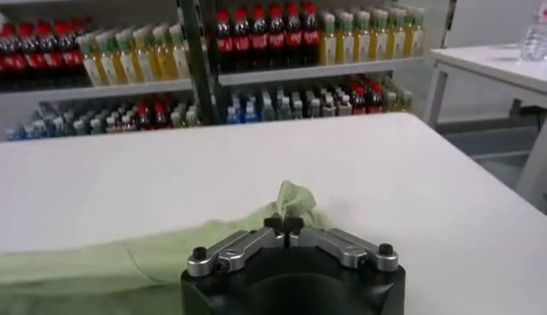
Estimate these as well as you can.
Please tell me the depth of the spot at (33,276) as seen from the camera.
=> 25 cm.
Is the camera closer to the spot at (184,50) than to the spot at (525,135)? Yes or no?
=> Yes.
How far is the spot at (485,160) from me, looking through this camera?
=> 129 cm.
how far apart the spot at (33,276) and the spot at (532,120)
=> 285 cm.
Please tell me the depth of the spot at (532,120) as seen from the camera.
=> 210 cm.
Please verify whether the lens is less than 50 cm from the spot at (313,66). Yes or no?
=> No.
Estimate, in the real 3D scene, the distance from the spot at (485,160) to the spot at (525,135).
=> 112 cm.
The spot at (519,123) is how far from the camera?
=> 212 cm.
